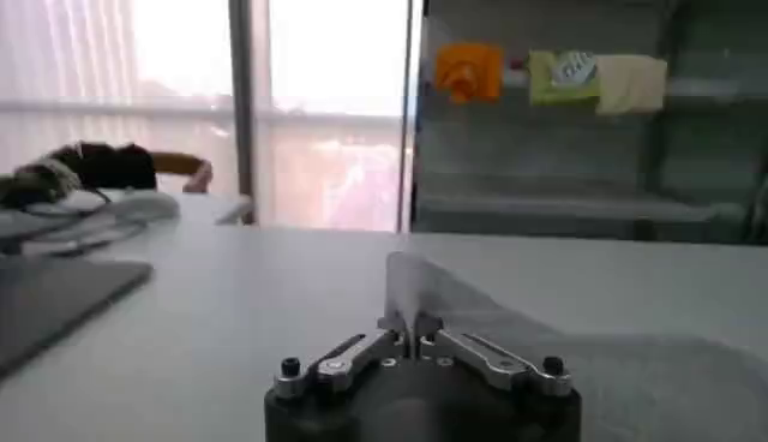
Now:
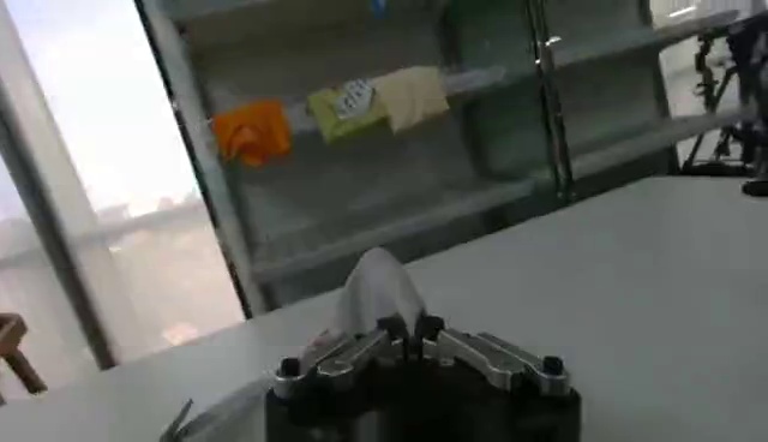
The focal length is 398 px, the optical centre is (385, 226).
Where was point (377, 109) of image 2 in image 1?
[590, 87]
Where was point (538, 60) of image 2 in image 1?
out of view
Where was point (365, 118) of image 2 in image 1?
[576, 92]
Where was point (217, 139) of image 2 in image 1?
[436, 68]
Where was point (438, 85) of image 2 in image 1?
[661, 82]
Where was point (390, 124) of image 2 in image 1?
[596, 106]
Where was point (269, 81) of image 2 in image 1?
[479, 24]
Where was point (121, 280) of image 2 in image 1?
[280, 160]
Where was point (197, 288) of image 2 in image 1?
[336, 191]
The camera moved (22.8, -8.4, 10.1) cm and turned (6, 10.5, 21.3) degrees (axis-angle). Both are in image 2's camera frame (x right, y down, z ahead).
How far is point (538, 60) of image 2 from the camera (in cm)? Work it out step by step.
Match in image 1: out of view, so can't triangulate
Depth by eye ≈ 109.4 cm
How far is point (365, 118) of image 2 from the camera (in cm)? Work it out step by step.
Match in image 1: (576, 92)
Lens distortion: small
With the camera's turn undone = (576, 92) rotated by (-6, -10.5, -21.3) degrees = (442, 101)
Parallax in x = 442 - 365 = 77 px
Pixels from centre = 442 - 385 = 57 px
Depth = (focal length × move right - pixels from centre × move ahead) / parallax = (398 × 22.8 - 57 × 10.1) / 77 = (9074.4 - 575.7) / 77 = 8498.7 / 77 = 110.4 cm
